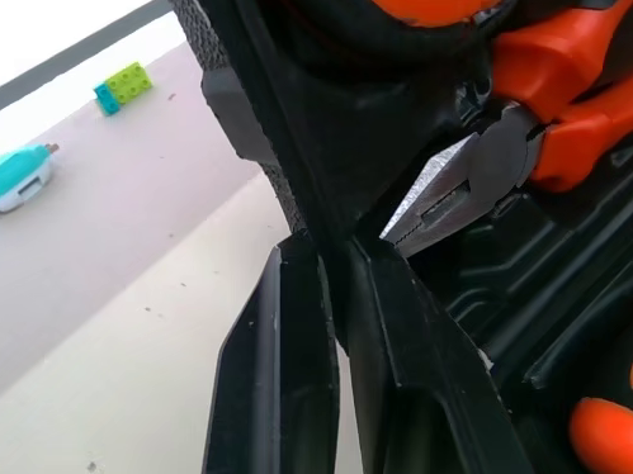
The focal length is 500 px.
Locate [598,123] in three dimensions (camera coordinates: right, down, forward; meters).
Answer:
(0.069, -0.028, 0.126)

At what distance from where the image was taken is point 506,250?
133 millimetres

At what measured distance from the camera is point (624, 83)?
13.6 cm

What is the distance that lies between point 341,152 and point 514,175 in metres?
0.051

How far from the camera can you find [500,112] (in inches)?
4.57

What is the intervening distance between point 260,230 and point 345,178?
0.441 feet

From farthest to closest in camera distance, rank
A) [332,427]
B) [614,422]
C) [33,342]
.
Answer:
[33,342] → [614,422] → [332,427]

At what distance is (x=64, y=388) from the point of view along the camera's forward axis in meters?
0.202

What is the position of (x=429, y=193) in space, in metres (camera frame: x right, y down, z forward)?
(0.024, -0.009, 0.109)

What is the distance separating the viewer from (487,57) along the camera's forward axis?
11.6cm

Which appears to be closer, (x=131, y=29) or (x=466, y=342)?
(x=466, y=342)

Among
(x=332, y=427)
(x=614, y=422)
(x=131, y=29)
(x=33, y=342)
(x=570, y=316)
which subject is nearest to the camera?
(x=332, y=427)

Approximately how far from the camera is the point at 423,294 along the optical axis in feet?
0.247

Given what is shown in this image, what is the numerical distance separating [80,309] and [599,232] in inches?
8.63

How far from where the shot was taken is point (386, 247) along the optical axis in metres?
0.089

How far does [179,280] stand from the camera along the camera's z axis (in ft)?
0.739

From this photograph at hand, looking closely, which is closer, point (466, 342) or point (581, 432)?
point (466, 342)

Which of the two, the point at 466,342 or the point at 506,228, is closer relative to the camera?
the point at 466,342

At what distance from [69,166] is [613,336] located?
42.1 centimetres

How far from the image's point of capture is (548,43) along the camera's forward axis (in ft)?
0.370

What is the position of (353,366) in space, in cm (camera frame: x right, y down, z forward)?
(0.6, 2.1, 8.1)

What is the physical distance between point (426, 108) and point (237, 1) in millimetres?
53

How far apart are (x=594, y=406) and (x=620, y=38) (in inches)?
3.48
